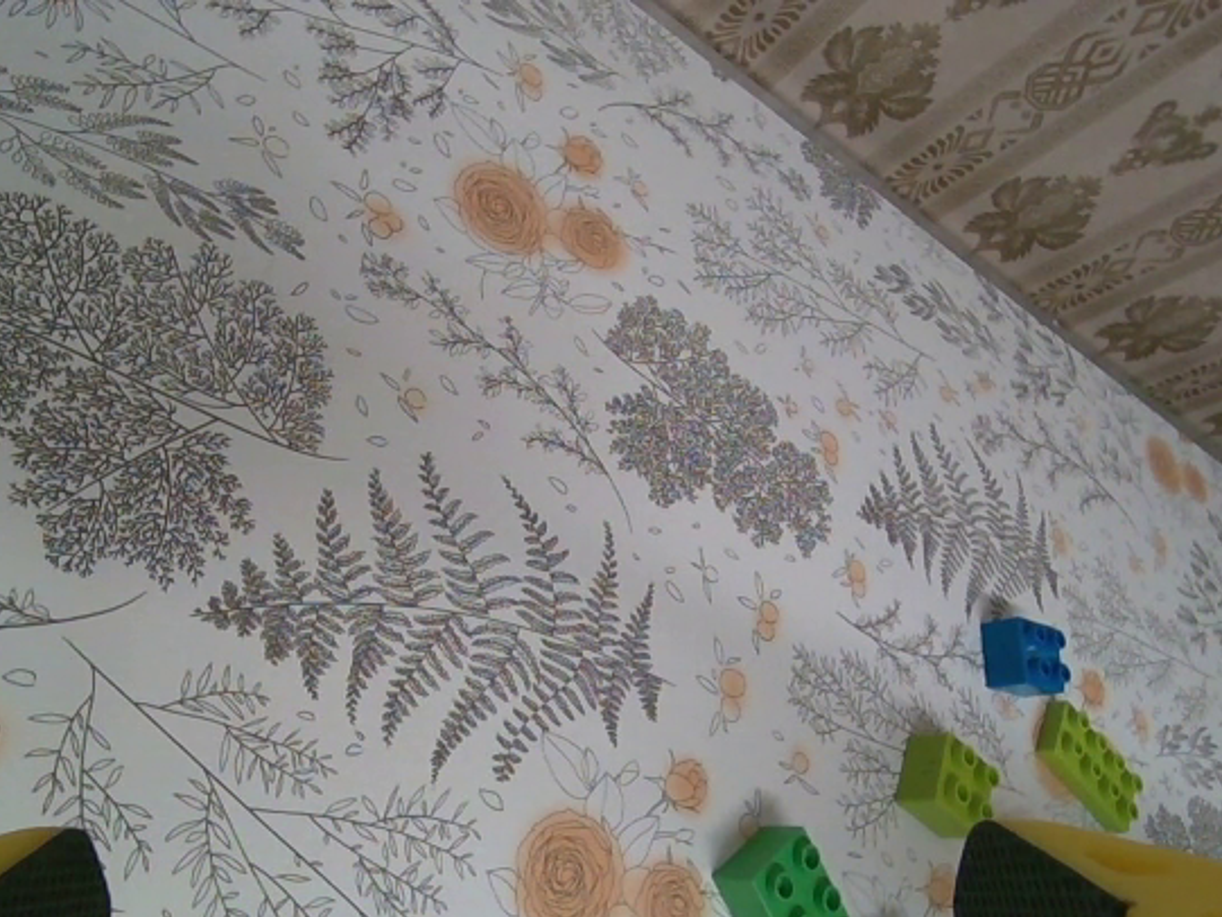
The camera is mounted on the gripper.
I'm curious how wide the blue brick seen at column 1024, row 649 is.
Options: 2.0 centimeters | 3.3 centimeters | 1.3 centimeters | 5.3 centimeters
3.3 centimeters
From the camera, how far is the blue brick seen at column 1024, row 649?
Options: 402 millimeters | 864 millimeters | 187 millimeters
402 millimeters
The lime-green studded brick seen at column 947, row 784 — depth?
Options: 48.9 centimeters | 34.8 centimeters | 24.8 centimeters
34.8 centimeters
